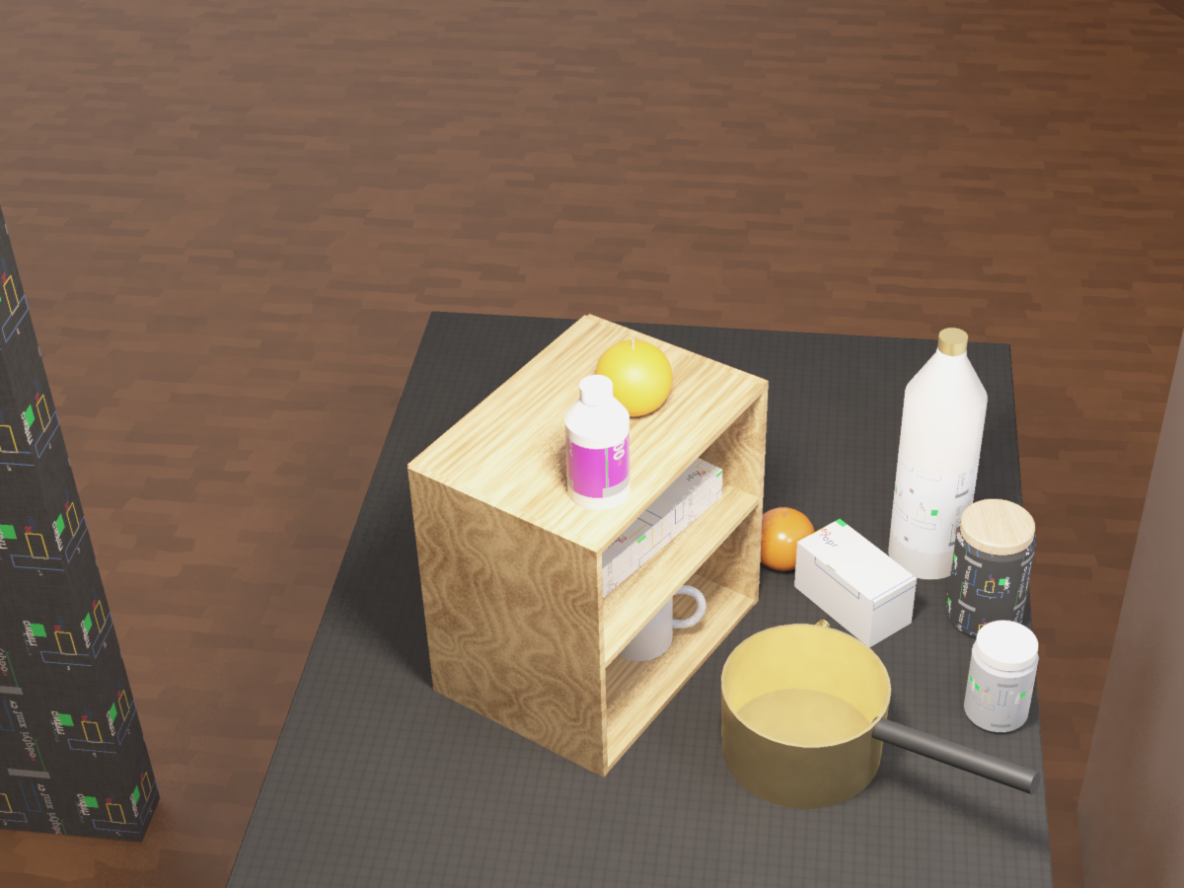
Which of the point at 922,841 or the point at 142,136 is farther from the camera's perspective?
the point at 142,136

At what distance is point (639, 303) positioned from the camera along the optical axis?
4.18m

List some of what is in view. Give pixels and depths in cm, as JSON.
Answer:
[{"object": "pot", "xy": [821, 707], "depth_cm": 190.1}]

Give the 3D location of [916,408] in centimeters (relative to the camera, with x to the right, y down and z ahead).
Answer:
(34.9, -3.8, 192.6)

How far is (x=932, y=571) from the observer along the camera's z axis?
6.723 ft

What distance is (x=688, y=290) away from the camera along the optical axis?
421.2 cm

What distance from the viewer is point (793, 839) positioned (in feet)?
5.81

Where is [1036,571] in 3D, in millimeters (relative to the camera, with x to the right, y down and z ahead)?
(852, 245, 3434)

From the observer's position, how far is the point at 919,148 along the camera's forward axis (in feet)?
15.43

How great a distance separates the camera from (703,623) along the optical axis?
2000 mm

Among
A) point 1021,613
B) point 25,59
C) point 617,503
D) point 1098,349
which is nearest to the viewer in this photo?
point 617,503

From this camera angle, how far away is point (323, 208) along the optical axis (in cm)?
454.1

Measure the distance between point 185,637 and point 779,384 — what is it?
1.49m

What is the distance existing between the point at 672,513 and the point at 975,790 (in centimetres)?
41.6

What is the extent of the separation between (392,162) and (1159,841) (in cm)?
298.9

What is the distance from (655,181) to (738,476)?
9.081 feet

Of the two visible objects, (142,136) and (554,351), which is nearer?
(554,351)

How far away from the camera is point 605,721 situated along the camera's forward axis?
1.79m
